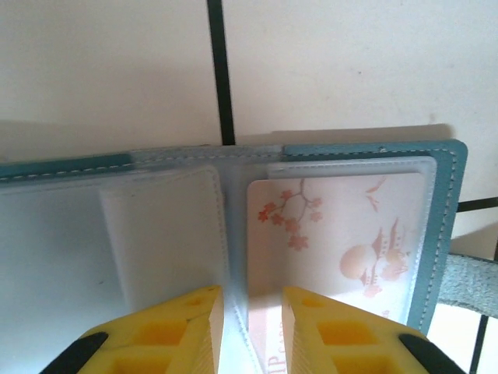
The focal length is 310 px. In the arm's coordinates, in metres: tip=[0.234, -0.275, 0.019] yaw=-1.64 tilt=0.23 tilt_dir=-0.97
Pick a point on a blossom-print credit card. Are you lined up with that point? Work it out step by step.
Blossom-print credit card: at (342, 234)
Going straight down, the gripper lands at: (249, 290)
Error right in the picture ~ 0.030 m
Error up in the picture ~ 0.018 m
Picture right, in the arm's axes = (cos(yaw), sin(yaw)) = (cos(-1.64), sin(-1.64)) = (-0.069, -0.998)
Picture up, in the arm's axes = (-sin(yaw), cos(yaw)) = (0.998, -0.069)
Move = error right * picture right + error up * picture up = 0.030 * (-0.069, -0.998) + 0.018 * (0.998, -0.069) = (0.016, -0.031) m
New position = tip + move = (0.234, -0.275) + (0.016, -0.031) = (0.250, -0.306) m
Distance to move = sqrt(0.016**2 + (-0.031)**2) = 0.035 m
Lined up (within 0.02 m)? 0.035 >= 0.02, so no
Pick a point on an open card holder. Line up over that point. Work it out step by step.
Open card holder: at (447, 231)
Going straight down, the gripper lands at: (249, 290)
Error right in the picture ~ 0.069 m
Error up in the picture ~ 0.015 m
Picture right, in the arm's axes = (cos(yaw), sin(yaw)) = (cos(-1.64), sin(-1.64)) = (-0.069, -0.998)
Picture up, in the arm's axes = (-sin(yaw), cos(yaw)) = (0.998, -0.069)
Move = error right * picture right + error up * picture up = 0.069 * (-0.069, -0.998) + 0.015 * (0.998, -0.069) = (0.010, -0.070) m
New position = tip + move = (0.234, -0.275) + (0.010, -0.070) = (0.244, -0.345) m
Distance to move = sqrt(0.010**2 + (-0.070)**2) = 0.071 m
Lined up before moving (within 0.02 m)? 0.071 >= 0.02, so no
